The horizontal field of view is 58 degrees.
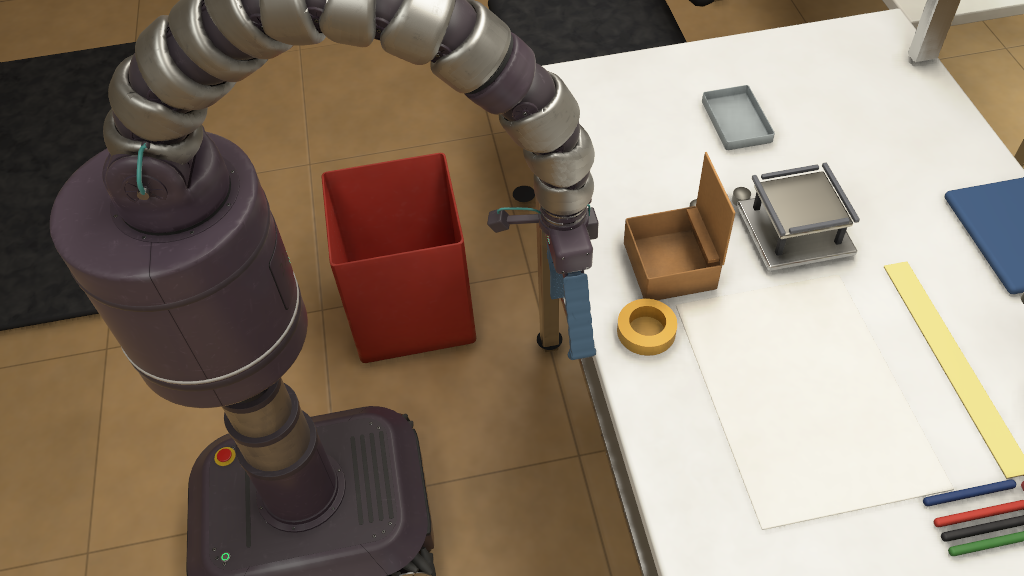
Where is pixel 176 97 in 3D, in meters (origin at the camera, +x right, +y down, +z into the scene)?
(-0.400, -0.227, 1.099)

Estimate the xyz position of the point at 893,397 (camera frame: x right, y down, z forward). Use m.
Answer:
(0.549, 0.158, 1.326)

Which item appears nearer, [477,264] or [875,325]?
[875,325]

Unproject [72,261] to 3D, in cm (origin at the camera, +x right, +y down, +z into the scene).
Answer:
(-59.1, -3.6, 123.8)

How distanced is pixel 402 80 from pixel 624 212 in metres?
1.83

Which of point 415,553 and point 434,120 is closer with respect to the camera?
point 415,553

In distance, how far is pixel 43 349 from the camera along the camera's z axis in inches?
100.83

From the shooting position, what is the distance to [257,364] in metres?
1.45

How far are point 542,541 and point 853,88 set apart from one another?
47.34 inches

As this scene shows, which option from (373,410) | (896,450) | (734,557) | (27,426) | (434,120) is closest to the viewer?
(734,557)

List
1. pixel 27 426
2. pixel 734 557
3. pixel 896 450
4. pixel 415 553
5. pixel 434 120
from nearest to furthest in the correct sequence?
pixel 734 557 < pixel 896 450 < pixel 415 553 < pixel 27 426 < pixel 434 120

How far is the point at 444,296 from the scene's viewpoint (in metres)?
2.32

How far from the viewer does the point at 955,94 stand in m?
1.72

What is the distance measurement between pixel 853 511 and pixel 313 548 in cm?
117.4

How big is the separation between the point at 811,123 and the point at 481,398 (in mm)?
1121

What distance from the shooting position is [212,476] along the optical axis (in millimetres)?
2076

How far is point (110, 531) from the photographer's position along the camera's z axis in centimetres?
222.0

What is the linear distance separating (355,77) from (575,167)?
225.0 cm

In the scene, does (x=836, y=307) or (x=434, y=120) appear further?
(x=434, y=120)

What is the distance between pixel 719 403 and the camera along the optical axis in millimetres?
1332

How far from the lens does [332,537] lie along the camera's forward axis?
197.5cm

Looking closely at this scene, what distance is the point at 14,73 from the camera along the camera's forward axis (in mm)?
3282

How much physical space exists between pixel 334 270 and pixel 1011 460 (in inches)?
57.28
